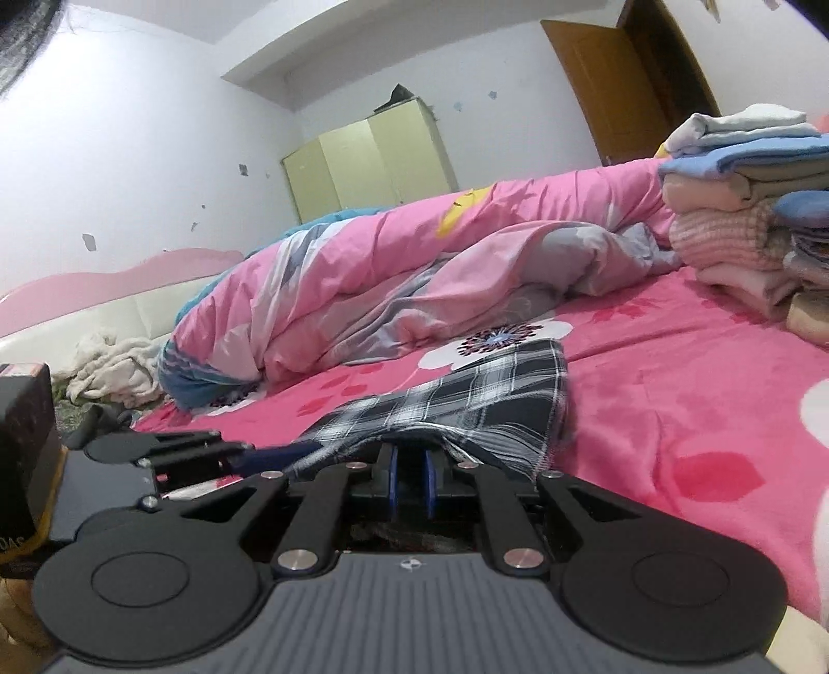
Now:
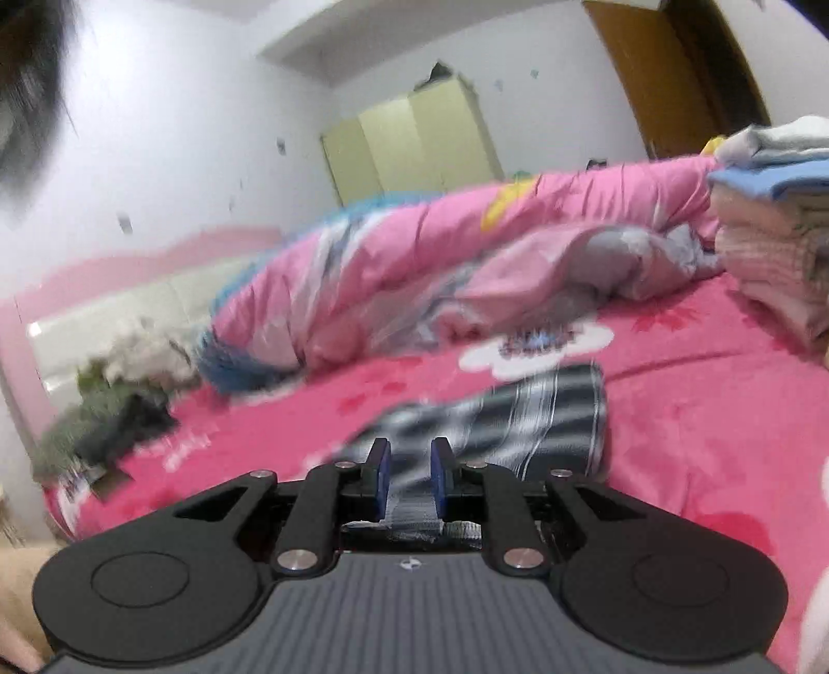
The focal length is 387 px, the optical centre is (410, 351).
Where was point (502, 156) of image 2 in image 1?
[460, 175]
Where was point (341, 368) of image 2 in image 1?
[301, 378]
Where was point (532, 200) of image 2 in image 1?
[488, 205]
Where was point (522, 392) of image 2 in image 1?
[481, 367]
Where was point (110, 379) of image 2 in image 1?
[72, 395]
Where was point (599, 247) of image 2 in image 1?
[555, 243]
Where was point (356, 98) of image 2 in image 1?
[317, 121]
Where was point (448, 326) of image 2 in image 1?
[407, 330]
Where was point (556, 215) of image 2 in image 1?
[512, 219]
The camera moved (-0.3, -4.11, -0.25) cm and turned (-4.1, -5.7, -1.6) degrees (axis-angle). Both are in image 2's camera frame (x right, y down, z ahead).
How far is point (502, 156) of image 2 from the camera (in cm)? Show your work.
In image 1: (460, 175)
Lens distortion: too large to triangulate
Estimated depth ≈ 229.7 cm
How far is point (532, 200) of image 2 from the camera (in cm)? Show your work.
In image 1: (488, 205)
Lens distortion: too large to triangulate
Estimated depth ≈ 63.2 cm
